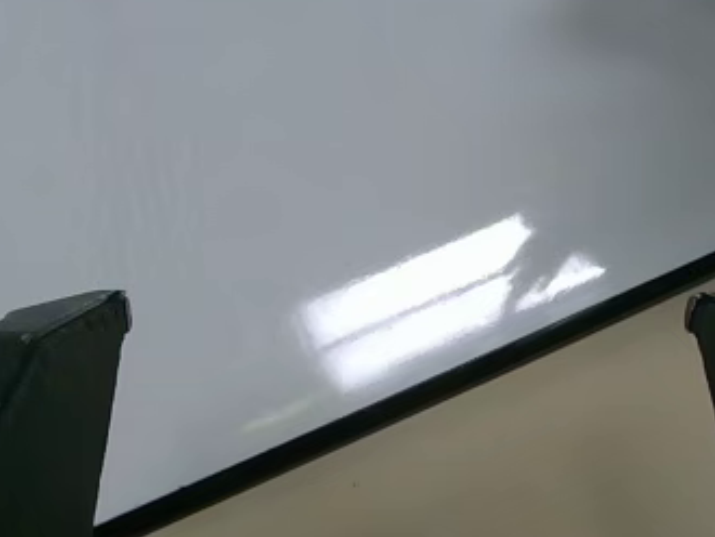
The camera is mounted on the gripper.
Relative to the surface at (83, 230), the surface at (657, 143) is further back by 0.038 m.
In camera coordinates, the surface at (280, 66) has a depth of 0.193 m.
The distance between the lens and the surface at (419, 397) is 0.173 m.
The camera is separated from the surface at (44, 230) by 0.169 m.
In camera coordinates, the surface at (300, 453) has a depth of 0.165 m.
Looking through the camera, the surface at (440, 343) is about 0.178 m away.
